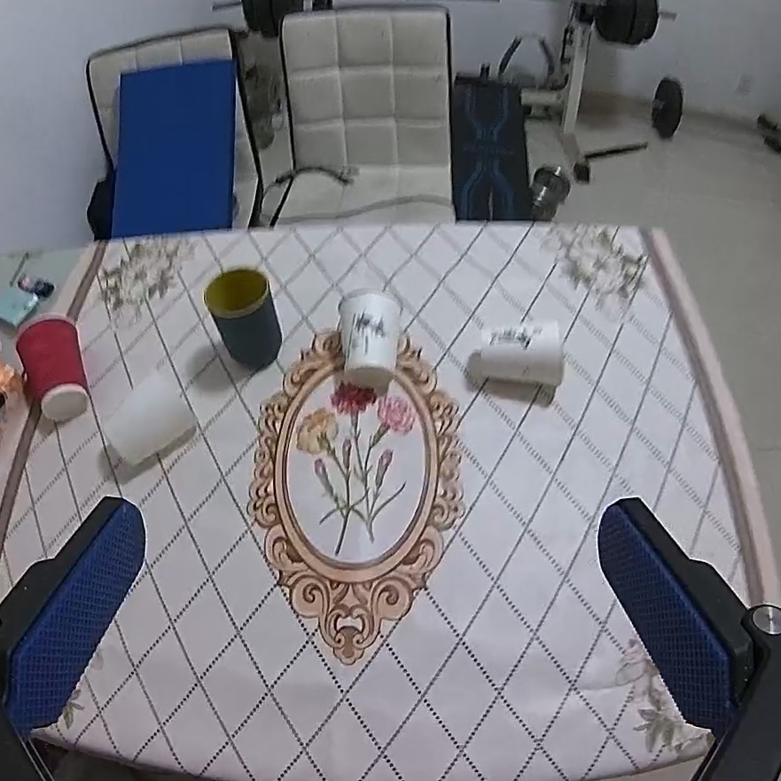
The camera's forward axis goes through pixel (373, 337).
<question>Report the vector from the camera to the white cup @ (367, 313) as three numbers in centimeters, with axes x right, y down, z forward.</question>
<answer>0.3, -3.0, 64.8</answer>
